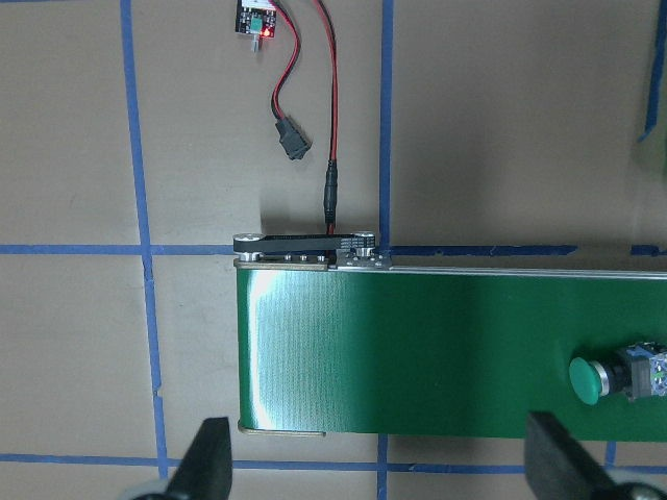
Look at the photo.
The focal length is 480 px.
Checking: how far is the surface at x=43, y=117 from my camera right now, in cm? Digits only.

46.3

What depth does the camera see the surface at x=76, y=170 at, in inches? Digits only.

18.6

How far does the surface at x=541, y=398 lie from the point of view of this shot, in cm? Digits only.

42.0

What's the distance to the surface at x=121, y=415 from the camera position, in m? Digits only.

0.520

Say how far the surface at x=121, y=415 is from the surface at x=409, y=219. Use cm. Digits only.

37.0

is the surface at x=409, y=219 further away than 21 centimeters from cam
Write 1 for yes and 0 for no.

1

